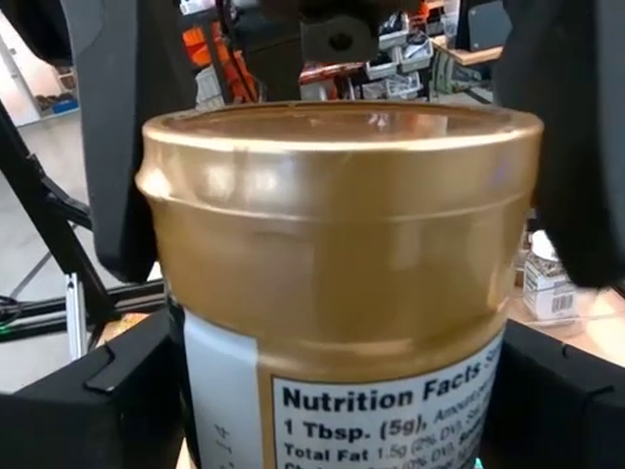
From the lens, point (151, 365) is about 0.068 m away.
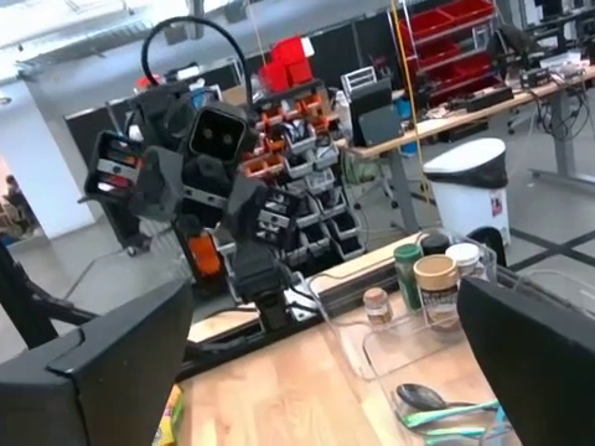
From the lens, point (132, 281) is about 3.632 m away.
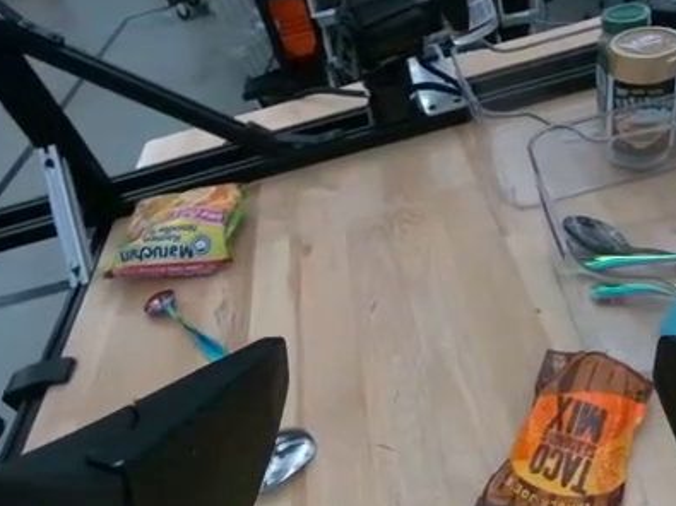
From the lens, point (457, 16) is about 0.442 m away.
